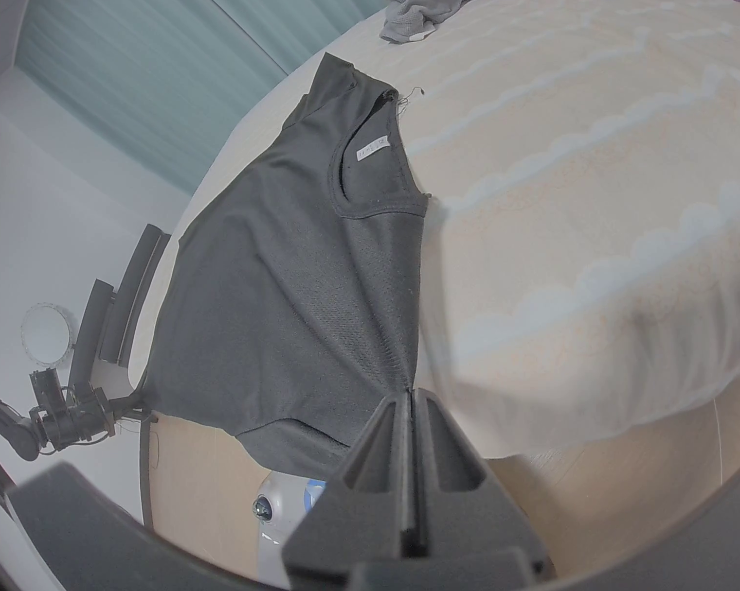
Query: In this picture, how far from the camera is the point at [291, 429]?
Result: 14.8 centimeters.
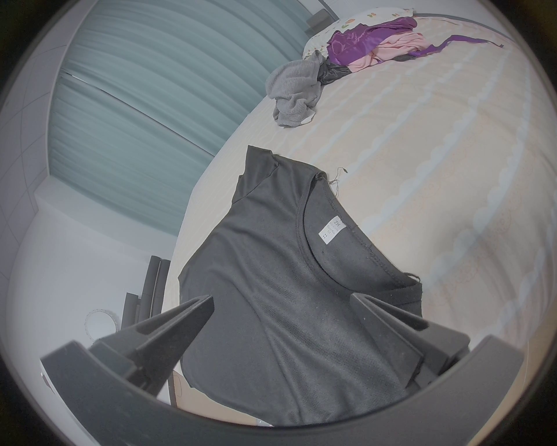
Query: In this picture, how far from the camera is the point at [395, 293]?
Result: 9.9 centimeters.
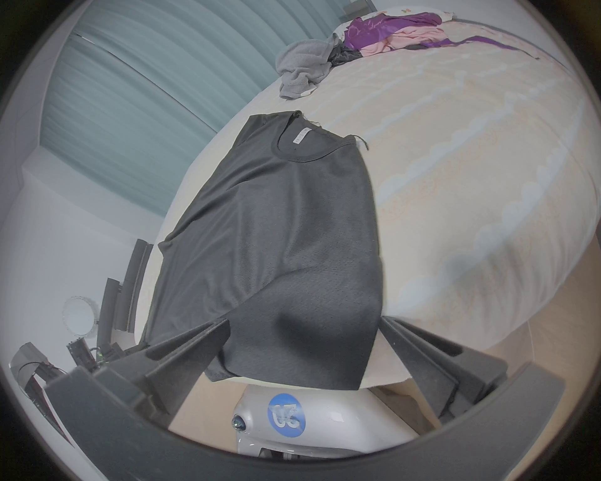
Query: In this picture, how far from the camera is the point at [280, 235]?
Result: 14.9 centimeters.
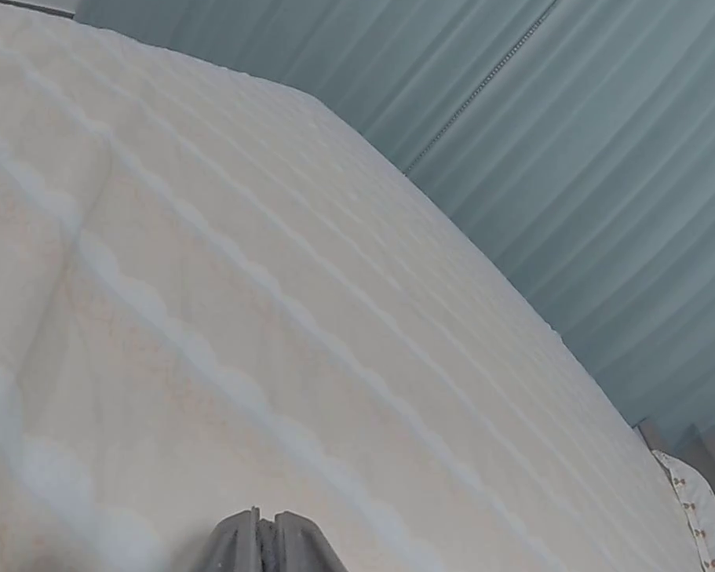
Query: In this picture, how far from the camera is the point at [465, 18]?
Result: 116.5 centimeters.
